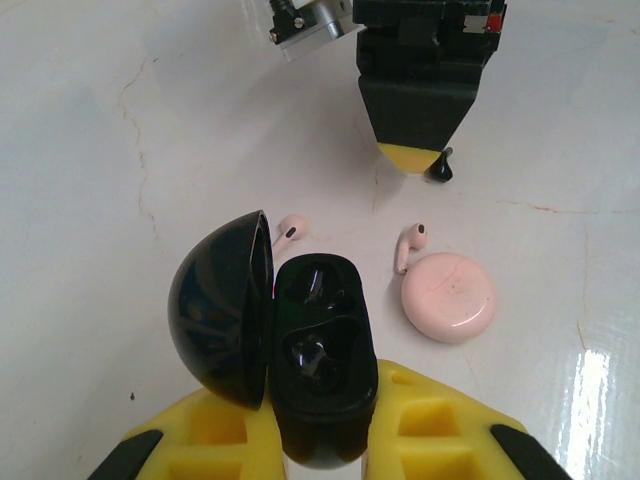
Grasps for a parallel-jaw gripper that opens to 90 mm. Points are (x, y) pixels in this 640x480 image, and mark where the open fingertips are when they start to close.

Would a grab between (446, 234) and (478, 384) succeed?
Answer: Yes

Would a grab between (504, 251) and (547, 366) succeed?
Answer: No

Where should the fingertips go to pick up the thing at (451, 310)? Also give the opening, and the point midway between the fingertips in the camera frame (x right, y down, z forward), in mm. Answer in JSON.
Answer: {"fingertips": [[387, 271], [507, 334]], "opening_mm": 71, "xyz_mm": [68, 35, 216]}

